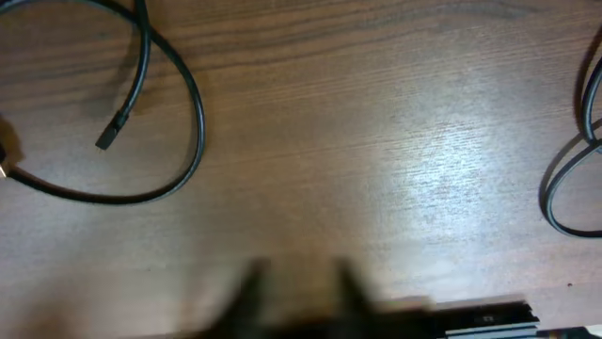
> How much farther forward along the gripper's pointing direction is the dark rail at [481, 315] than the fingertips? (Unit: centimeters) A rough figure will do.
18 cm
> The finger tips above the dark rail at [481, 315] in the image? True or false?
true
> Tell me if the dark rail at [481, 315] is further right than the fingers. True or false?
true
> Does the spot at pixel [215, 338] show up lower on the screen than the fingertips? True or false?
true
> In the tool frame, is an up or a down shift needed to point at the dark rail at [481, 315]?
down
